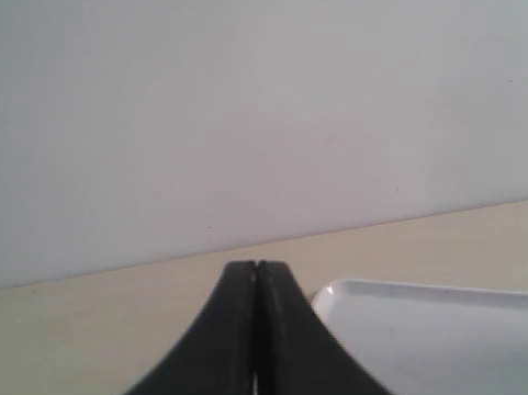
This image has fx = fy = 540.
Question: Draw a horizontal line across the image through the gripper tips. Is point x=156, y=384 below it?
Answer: yes

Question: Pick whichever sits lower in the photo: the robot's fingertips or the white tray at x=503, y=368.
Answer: the white tray at x=503, y=368

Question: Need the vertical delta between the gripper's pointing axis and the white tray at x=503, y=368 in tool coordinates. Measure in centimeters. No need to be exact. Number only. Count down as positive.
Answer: 24

